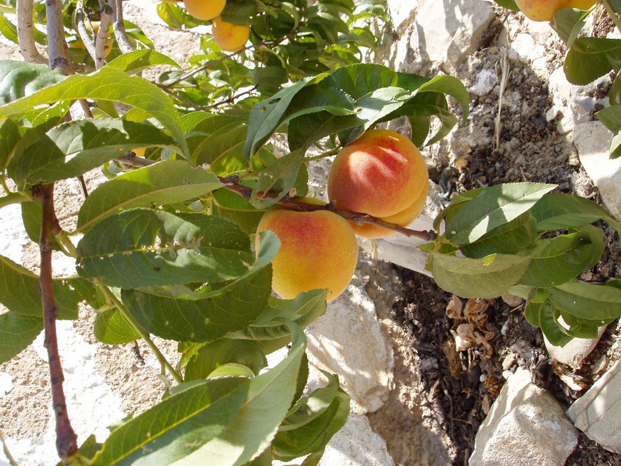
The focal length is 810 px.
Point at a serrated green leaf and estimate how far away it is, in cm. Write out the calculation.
Position in the image: (163, 249)
Endpoints: (77, 250), (249, 249)
Size in pixels = sqrt((249 - 77)**2 + (250 - 249)**2) = 172 px
Physical size ~ 9.8 cm
Depth = focal length * physical size / size in pixels = 810 * 9.8 / 172 = 46.2 cm
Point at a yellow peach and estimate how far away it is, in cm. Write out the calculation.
Position in the image: (380, 180)
Endpoints: (354, 141), (407, 222)
Size in pixels = sqrt((407 - 354)**2 + (222 - 141)**2) = 97 px
Physical size ~ 7.0 cm
Depth = focal length * physical size / size in pixels = 810 * 7.0 / 97 = 58.5 cm
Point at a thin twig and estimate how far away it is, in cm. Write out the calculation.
Position in the image: (49, 322)
Endpoints: (42, 186), (64, 458)
Size in pixels = sqrt((64 - 42)**2 + (458 - 186)**2) = 273 px
Physical size ~ 14.5 cm
Depth = focal length * physical size / size in pixels = 810 * 14.5 / 273 = 43.0 cm
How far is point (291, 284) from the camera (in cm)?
56.8
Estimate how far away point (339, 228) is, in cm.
57.0
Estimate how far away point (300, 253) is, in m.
0.556
